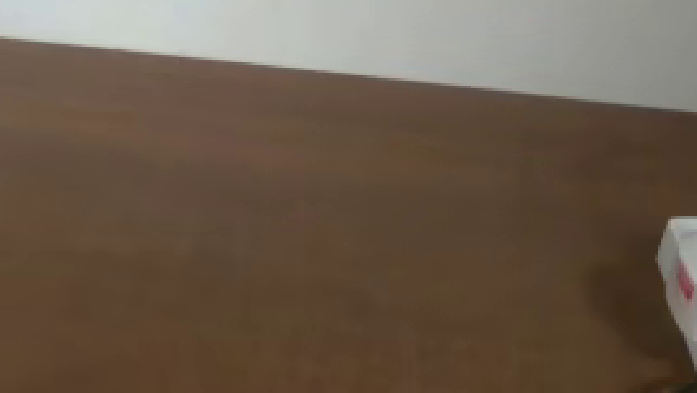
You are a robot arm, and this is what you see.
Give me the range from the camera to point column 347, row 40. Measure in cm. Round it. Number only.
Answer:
62
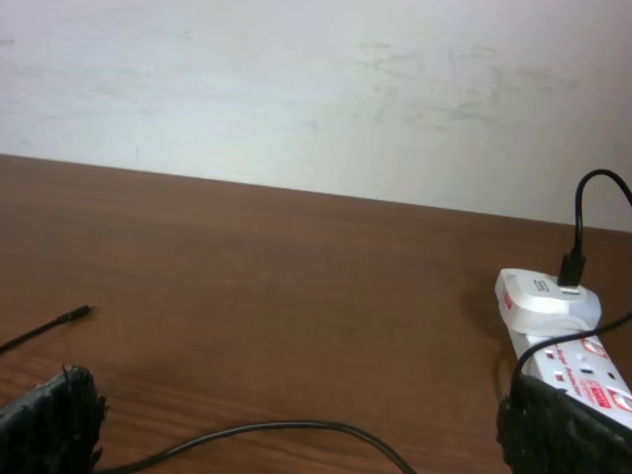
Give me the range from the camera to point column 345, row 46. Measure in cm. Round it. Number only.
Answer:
54
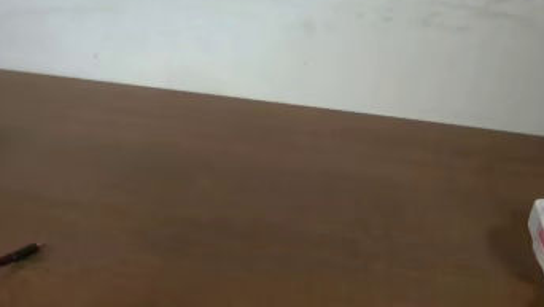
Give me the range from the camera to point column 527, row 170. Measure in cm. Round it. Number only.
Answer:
52
